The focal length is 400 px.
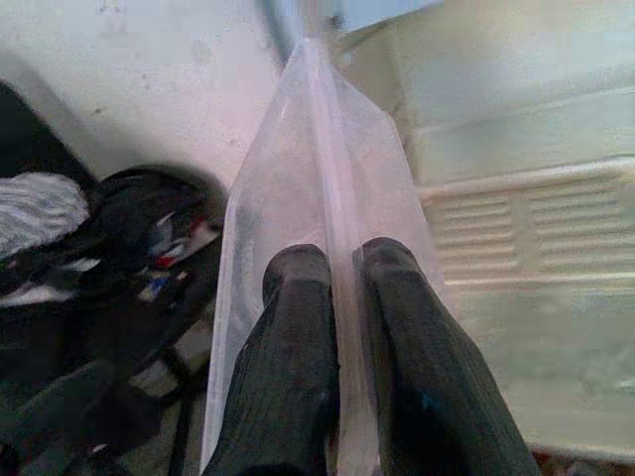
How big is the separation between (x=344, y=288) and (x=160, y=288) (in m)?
0.786

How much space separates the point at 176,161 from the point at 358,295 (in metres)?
0.969

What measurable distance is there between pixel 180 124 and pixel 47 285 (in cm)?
43.7

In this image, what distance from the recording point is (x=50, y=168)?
88.7 cm

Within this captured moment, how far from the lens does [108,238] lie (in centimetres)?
78.5

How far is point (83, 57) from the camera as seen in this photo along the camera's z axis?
854 millimetres

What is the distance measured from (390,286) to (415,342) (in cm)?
1.4

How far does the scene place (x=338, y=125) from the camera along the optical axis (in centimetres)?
12.1

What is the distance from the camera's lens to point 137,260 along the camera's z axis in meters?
0.801

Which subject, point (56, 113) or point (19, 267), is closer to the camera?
point (19, 267)

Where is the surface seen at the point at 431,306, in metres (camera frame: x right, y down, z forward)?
(0.020, 0.013, 0.070)

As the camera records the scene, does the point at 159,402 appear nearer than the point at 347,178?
No

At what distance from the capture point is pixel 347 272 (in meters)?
0.089

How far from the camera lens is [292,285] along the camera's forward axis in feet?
0.243

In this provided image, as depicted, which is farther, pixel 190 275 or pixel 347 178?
pixel 190 275

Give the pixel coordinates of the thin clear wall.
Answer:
[318,179]

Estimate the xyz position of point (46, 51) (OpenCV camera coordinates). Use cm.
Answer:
(-58.0, -39.4, 86.2)

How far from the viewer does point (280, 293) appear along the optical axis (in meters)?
0.073
